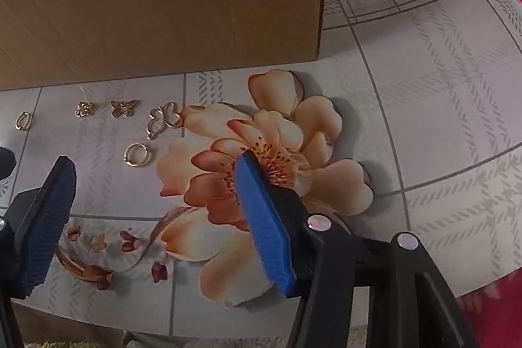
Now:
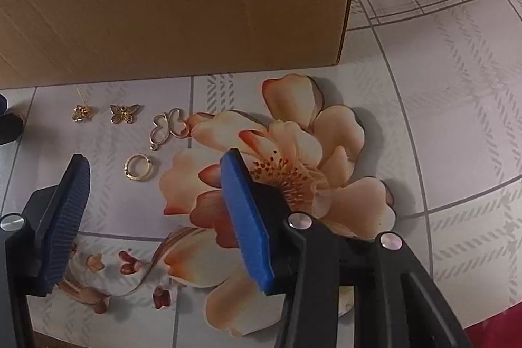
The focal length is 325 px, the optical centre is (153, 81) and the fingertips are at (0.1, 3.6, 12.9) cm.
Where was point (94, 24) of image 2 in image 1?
[94, 27]
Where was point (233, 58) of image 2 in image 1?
[221, 56]
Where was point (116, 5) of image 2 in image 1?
[113, 10]
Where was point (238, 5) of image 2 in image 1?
[220, 8]
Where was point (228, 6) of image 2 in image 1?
[211, 10]
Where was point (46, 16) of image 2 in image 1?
[50, 20]
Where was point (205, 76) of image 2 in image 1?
[196, 73]
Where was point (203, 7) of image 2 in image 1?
[189, 10]
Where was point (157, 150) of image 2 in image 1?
[153, 139]
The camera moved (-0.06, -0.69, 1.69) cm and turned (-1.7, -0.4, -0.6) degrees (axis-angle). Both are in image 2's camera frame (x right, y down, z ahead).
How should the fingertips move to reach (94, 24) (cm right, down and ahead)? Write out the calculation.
In image 1: (94, 27)
Lens distortion: small
Without the rotation = (94, 27) rotated by (1.7, 0.4, 0.6) degrees = (97, 17)
Parallax in y = 17 - 24 = -7 px, too small to triangulate
Depth ≈ 13.8 cm
Right of the camera = (x - centre x) × depth / focal length = (94 - 153) × 13.8 / 325 = -2.5 cm
Down from the camera = (y - centre y) × depth / focal length = (24 - 81) × 13.8 / 325 = -2.4 cm
From the fingertips = (right, down, depth) - fingertips = (-2.5, -2.4, 13.8) - (0.1, 3.6, 12.9) = (-2.6, -6.0, 0.9) cm
Would closing now pinch that exact spot? no
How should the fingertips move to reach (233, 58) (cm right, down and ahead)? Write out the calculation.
In image 1: (221, 56)
Lens distortion: small
Without the rotation = (221, 56) rotated by (1.7, 0.4, 0.6) degrees = (224, 47)
Parallax in y = 47 - 58 = -11 px
Pixels from centre = 47 - 81 = -34 px
Depth = (focal length × move down - pixels from centre × move ahead) / parallax = (325 × (-0.69) - (-34) × 1.69) / (-11) = (-224.25 - (-57.46)) / (-11) = -166.79 / (-11) = 15.2 cm
Right of the camera = (x - centre x) × depth / focal length = (233 - 153) × 15.2 / 325 = 3.7 cm
Down from the camera = (y - centre y) × depth / focal length = (58 - 81) × 15.2 / 325 = -1.1 cm
From the fingertips = (right, down, depth) - fingertips = (3.7, -1.1, 15.2) - (0.1, 3.6, 12.9) = (3.6, -4.7, 2.3) cm
Would closing now pinch that exact spot? no
